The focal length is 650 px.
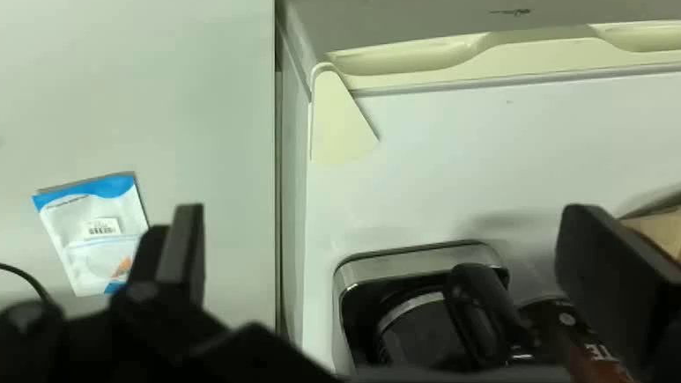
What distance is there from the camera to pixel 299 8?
0.749 meters

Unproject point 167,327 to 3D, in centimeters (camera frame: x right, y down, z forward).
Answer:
(-2.8, 2.3, 10.5)

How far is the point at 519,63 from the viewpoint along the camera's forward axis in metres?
0.698

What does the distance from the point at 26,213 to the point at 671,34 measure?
0.802 metres

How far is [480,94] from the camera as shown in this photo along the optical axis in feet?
2.335

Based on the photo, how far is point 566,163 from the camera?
795 millimetres

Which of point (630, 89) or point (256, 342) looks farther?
point (630, 89)

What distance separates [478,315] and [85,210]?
20.52 inches

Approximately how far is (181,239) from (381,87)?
1.846 feet

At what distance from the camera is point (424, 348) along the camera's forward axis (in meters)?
0.761

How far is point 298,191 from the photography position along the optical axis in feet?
2.646

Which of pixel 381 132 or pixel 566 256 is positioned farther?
pixel 381 132

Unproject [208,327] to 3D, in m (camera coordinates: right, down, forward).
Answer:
(-0.022, 0.022, 0.105)

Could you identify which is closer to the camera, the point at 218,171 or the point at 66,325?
the point at 66,325

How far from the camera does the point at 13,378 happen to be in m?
0.089

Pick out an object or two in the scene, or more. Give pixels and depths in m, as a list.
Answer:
- packet (97, 237): 0.886 m

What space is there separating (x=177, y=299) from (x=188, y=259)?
0.054 feet

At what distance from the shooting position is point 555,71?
0.714 metres
